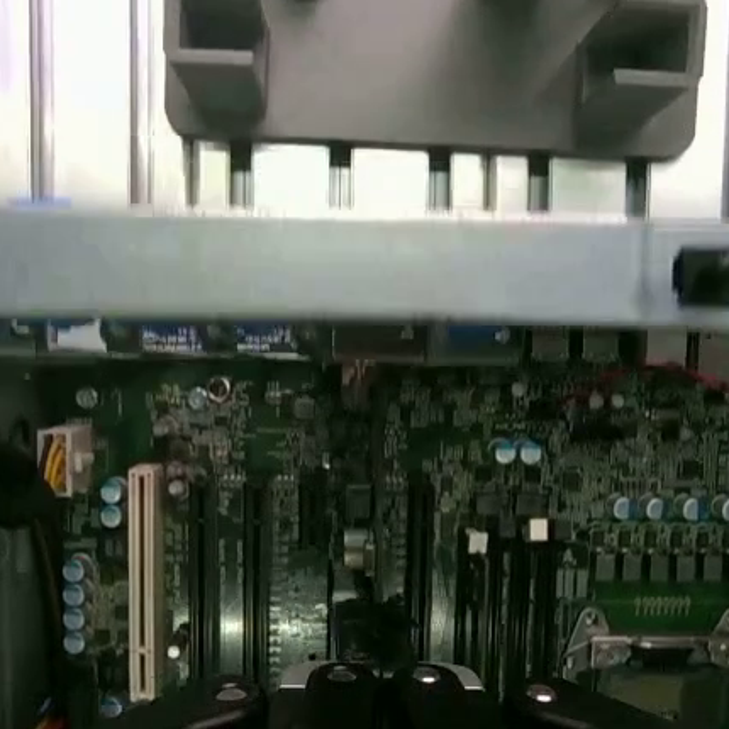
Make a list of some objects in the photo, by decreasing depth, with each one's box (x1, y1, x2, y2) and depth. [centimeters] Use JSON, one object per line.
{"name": "black memory slot", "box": [453, 531, 473, 665], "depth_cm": 25.4}
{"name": "black memory slot", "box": [242, 480, 271, 683], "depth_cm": 25.3}
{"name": "black memory slot", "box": [403, 473, 434, 659], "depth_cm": 25.3}
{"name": "black memory slot", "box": [188, 481, 220, 678], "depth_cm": 25.3}
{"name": "black memory slot", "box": [504, 537, 531, 688], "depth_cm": 25.2}
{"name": "black memory slot", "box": [531, 544, 559, 676], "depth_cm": 25.2}
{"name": "gray plastic bracket", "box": [164, 0, 707, 159], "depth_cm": 25.2}
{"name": "black memory slot", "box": [480, 517, 505, 693], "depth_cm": 25.1}
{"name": "blue capacitor", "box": [63, 632, 86, 656], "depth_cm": 24.7}
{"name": "blue capacitor", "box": [63, 607, 86, 632], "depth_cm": 24.7}
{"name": "blue capacitor", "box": [63, 583, 86, 607], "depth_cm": 24.7}
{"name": "blue capacitor", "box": [675, 493, 702, 522], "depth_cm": 24.6}
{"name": "blue capacitor", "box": [607, 495, 634, 522], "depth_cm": 24.6}
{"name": "blue capacitor", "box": [517, 439, 543, 466], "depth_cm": 24.5}
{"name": "white expansion slot", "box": [127, 465, 164, 702], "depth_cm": 24.1}

